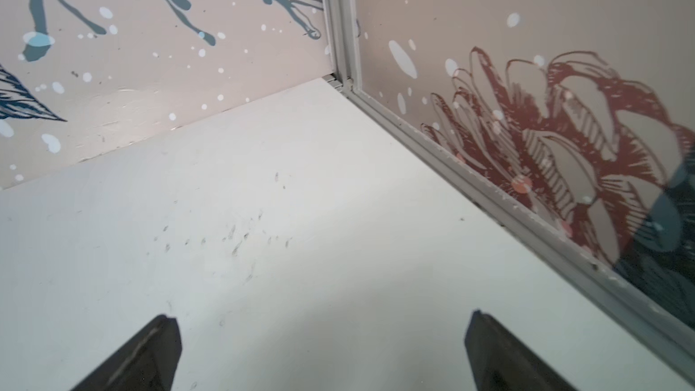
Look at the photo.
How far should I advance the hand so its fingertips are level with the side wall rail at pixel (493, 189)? Approx. 8.5 inches.
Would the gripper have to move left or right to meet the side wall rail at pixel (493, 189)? Right.
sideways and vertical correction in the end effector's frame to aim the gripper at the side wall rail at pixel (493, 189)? 7.3 inches right, then 3.4 inches down.
